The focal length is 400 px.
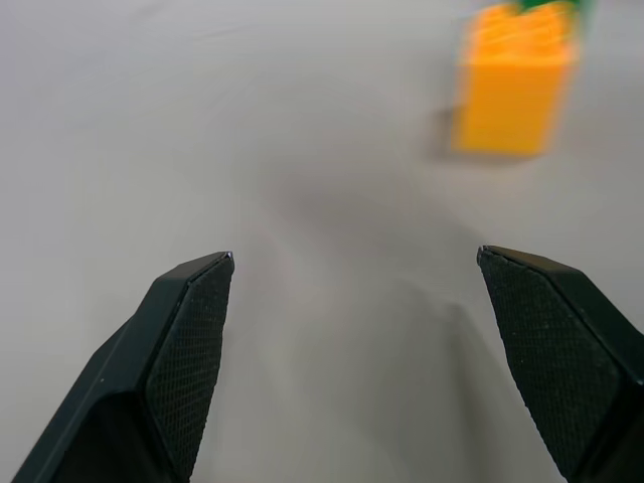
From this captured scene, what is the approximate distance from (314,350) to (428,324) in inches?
1.31

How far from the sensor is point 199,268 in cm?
8.5

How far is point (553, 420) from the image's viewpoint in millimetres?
69

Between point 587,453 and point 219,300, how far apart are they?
7.4cm

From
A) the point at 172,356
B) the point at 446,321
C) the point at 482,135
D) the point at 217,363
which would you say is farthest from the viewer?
the point at 482,135

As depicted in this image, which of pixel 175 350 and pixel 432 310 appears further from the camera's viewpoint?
pixel 432 310

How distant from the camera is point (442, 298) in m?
0.118

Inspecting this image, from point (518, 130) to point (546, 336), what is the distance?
104 millimetres

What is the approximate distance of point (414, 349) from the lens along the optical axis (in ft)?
0.361

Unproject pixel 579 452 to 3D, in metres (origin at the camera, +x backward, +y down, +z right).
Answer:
(-0.063, 0.034, 0.042)

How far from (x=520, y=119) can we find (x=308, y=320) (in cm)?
10.8

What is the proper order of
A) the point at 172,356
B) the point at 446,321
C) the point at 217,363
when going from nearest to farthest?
the point at 172,356 → the point at 217,363 → the point at 446,321

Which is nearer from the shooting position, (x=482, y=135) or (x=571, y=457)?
(x=571, y=457)

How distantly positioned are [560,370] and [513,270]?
0.023m

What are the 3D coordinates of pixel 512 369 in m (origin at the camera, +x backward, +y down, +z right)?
(-0.085, 0.027, 0.041)

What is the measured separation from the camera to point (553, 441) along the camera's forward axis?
69 millimetres

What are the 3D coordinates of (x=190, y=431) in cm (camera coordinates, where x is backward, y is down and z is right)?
(-6.9, 3.3, -2.3)

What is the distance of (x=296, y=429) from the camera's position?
0.321 feet

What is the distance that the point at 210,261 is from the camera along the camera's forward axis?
0.299 feet

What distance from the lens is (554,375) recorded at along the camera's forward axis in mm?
68

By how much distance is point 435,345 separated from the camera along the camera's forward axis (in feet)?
0.360

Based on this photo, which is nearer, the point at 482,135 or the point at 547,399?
the point at 547,399
